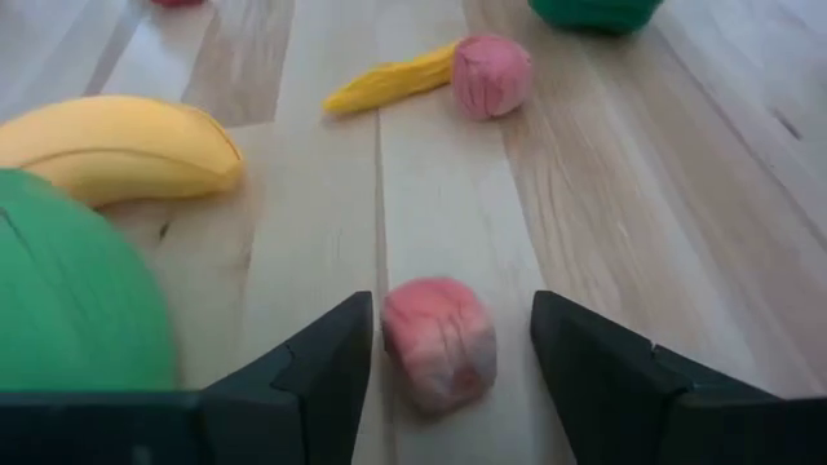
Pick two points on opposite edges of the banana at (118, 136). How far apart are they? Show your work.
True size ≈ 3.4 cm
Edge pixels: (114, 96), (125, 200)
Size in the image = √((125 - 114)² + (200 - 96)²) = 105 px
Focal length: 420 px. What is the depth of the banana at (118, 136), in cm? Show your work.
Depth = focal length × true size / size in the image = 420 × 3.4 / 105 = 13.6 cm
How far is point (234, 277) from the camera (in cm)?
13.0
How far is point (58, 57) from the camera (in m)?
0.22
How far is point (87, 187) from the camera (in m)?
0.13
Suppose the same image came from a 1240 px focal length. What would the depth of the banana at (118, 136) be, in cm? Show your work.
Depth = focal length × true size / size in the image = 1240 × 3.4 / 105 = 40.2 cm
